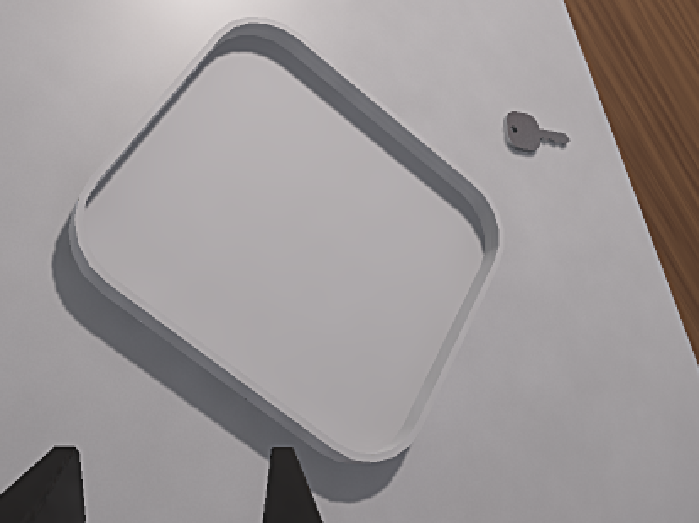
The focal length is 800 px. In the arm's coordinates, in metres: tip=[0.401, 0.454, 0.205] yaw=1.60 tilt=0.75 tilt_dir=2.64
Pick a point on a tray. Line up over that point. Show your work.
Tray: at (292, 240)
Spot straight below the gripper: (47, 497)
Error right in the image ≈ 0.088 m
Error up in the image ≈ 0.104 m
Image right, in the arm's axes = (cos(yaw), sin(yaw)) = (cos(1.60), sin(1.60)) = (-0.029, 1.000)
Image up, in the arm's axes = (-sin(yaw), cos(yaw)) = (-1.000, -0.029)
Move = error right · image right + error up · image up = 0.088 · (-0.029, 1.000) + 0.104 · (-1.000, -0.029) = (-0.107, 0.085) m
New position = tip + move = (0.401, 0.454) + (-0.107, 0.085) = (0.294, 0.539) m
Length of the move = √((-0.107)² + 0.085²) = 0.137 m
Lined up to begin with (within 0.02 m)? 0.137 ≥ 0.02, so no
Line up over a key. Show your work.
Key: at (527, 132)
Spot straight below the gripper: (47, 497)
Error right in the image ≈ 0.220 m
Error up in the image ≈ 0.184 m
Image right, in the arm's axes = (cos(yaw), sin(yaw)) = (cos(1.60), sin(1.60)) = (-0.029, 1.000)
Image up, in the arm's axes = (-sin(yaw), cos(yaw)) = (-1.000, -0.029)
Move = error right · image right + error up · image up = 0.220 · (-0.029, 1.000) + 0.184 · (-1.000, -0.029) = (-0.190, 0.215) m
New position = tip + move = (0.401, 0.454) + (-0.190, 0.215) = (0.211, 0.669) m
Length of the move = √((-0.190)² + 0.215²) = 0.287 m
Lined up to begin with (within 0.02 m)? 0.287 ≥ 0.02, so no
